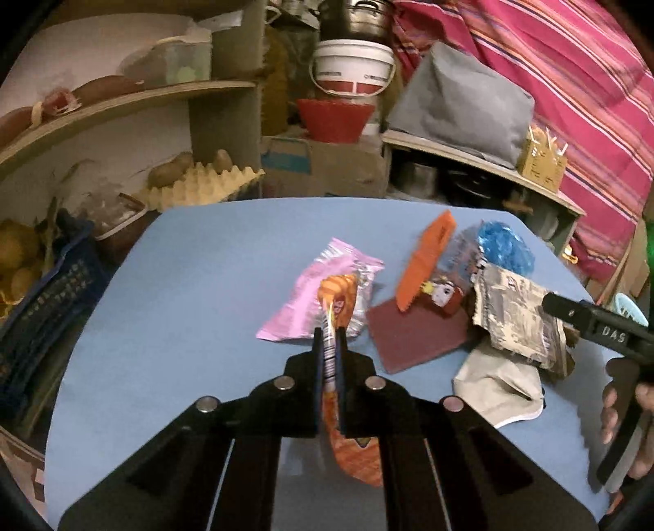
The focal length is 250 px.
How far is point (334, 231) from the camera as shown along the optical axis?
325 millimetres

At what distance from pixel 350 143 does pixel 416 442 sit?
0.737m

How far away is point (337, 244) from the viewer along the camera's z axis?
24.8 cm

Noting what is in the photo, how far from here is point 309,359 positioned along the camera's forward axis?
0.087 metres

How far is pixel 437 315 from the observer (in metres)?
0.193

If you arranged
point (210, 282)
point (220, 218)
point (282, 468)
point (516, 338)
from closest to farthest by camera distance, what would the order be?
point (282, 468), point (516, 338), point (210, 282), point (220, 218)

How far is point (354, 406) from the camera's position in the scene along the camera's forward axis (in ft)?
0.211

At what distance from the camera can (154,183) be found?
1.745 feet

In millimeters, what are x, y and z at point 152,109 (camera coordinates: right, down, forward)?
(-488, -443, 467)

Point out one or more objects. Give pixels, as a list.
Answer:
- orange wrapper (339,302)
- pink wrapper (312,300)

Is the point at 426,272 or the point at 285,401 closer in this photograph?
the point at 285,401

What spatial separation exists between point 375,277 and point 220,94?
2.259 feet

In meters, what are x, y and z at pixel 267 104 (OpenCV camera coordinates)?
(-0.192, -0.524, 0.668)

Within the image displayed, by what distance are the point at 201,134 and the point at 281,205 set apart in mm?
540

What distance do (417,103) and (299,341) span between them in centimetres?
89.1

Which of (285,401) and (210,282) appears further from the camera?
(210,282)

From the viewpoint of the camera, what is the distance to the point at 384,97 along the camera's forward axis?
2.571ft

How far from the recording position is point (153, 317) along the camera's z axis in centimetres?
20.0
